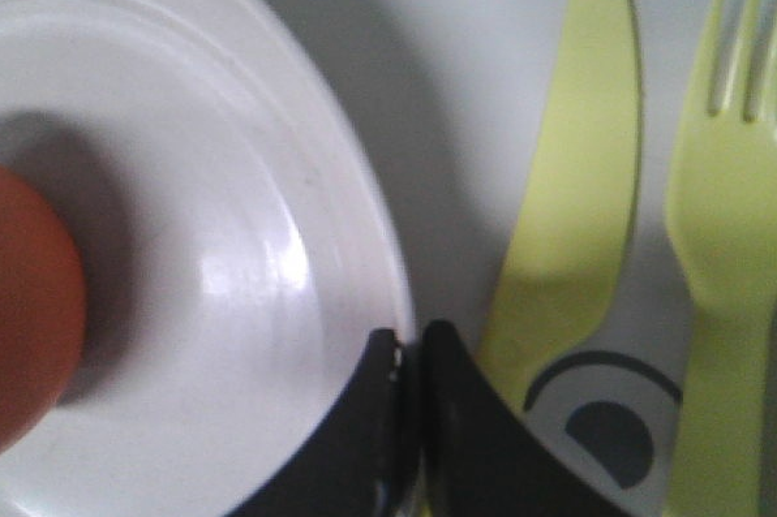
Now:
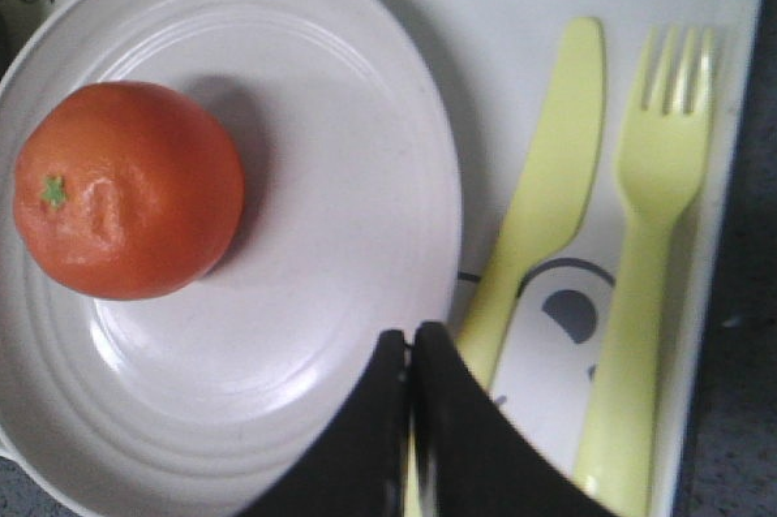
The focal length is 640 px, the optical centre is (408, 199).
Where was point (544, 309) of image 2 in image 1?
[569, 431]
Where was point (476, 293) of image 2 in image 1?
hidden
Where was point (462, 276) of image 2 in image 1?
hidden
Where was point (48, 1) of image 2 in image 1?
out of view
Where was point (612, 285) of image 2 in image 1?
[675, 399]
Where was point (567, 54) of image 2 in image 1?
[584, 30]
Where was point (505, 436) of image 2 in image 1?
on the gripper
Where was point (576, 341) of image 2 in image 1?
[623, 484]
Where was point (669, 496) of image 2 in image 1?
out of view
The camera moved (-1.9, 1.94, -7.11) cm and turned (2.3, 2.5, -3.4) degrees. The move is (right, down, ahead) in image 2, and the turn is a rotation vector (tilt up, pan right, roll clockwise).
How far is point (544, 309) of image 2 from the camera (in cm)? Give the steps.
Match in image 1: (569, 431)
Lens distortion: small
With the camera's turn undone = (569, 431) rotated by (-2.3, -2.5, 3.4) degrees = (527, 467)
Shift in y = 467 - 309 = 158 px
Pixels from centre = 467 - 199 = 268 px
Depth = (focal length * move down - pixels from centre * move ahead) / shift = (640 * 1.94 - 268 * (-7.11)) / 158 = (1241.6 - (-1905.48)) / 158 = 3147.08 / 158 = 19.9 cm
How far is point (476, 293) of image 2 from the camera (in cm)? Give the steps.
Match in image 1: hidden, so can't triangulate
Depth ≈ 20.6 cm
